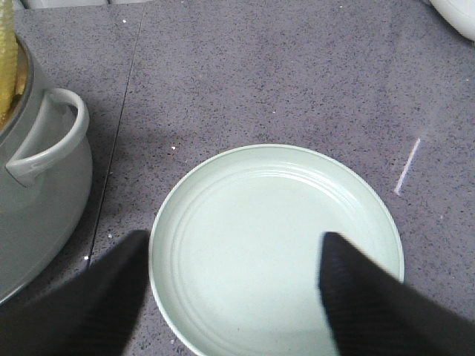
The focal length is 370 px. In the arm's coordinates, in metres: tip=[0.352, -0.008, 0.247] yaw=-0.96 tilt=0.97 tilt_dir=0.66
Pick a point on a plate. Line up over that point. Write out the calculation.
Plate: at (240, 226)
Going straight down, the gripper lands at: (245, 347)
Error right in the picture ≈ -0.004 m
Error up in the picture ≈ 0.097 m
Picture right, in the arm's axes = (cos(yaw), sin(yaw)) = (cos(-0.96), sin(-0.96)) = (0.574, -0.819)
Picture up, in the arm's axes = (-sin(yaw), cos(yaw)) = (0.819, 0.574)
Move = error right · picture right + error up · picture up = -0.004 · (0.574, -0.819) + 0.097 · (0.819, 0.574) = (0.077, 0.059) m
New position = tip + move = (0.352, -0.008) + (0.077, 0.059) = (0.429, 0.051) m
Length of the move = √(0.077² + 0.059²) = 0.097 m
Lined up already (within 0.02 m)? 0.097 ≥ 0.02, so no
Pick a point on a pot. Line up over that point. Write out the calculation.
Pot: at (45, 151)
Going straight down, the gripper lands at: (245, 347)
Error right in the picture ≈ -0.122 m
Error up in the picture ≈ 0.095 m
Picture right, in the arm's axes = (cos(yaw), sin(yaw)) = (cos(-0.96), sin(-0.96)) = (0.574, -0.819)
Picture up, in the arm's axes = (-sin(yaw), cos(yaw)) = (0.819, 0.574)
Move = error right · picture right + error up · picture up = -0.122 · (0.574, -0.819) + 0.095 · (0.819, 0.574) = (0.008, 0.154) m
New position = tip + move = (0.352, -0.008) + (0.008, 0.154) = (0.360, 0.146) m
Length of the move = √(0.008² + 0.154²) = 0.154 m
Lined up already (within 0.02 m)? 0.154 ≥ 0.02, so no
